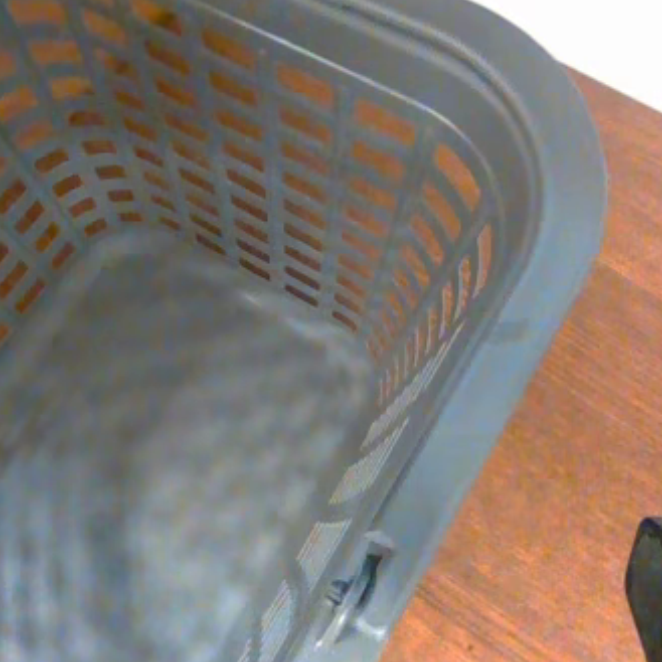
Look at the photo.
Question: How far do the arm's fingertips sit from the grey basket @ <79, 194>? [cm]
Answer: 37.9 centimeters

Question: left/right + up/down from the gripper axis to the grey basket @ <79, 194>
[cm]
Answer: 15.1 centimeters left; 3.6 centimeters down

